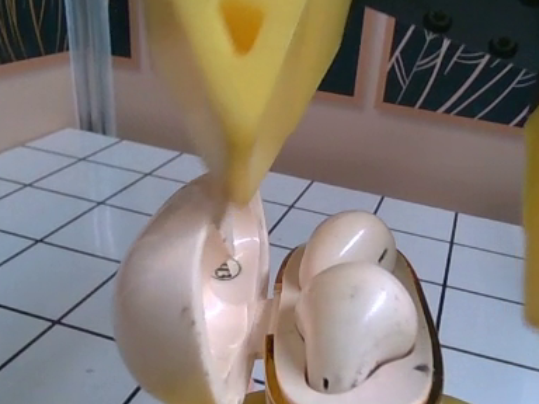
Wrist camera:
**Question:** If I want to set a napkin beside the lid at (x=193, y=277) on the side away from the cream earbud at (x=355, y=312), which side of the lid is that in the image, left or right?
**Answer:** left

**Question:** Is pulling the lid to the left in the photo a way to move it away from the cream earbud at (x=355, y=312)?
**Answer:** yes

